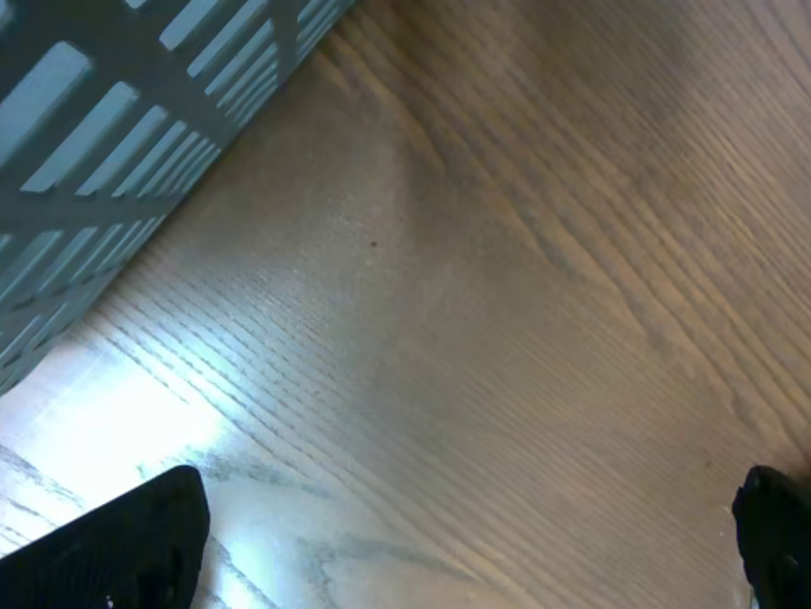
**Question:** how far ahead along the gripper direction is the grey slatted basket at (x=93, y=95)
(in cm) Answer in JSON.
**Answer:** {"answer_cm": 4.7}

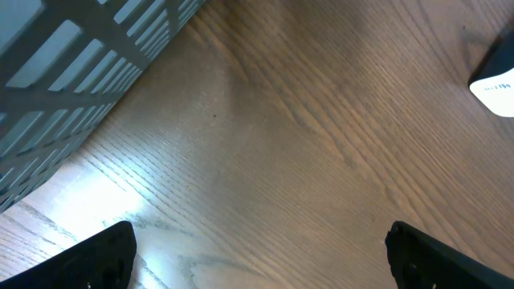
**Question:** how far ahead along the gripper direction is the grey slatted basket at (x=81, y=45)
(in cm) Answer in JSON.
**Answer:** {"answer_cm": 4.7}

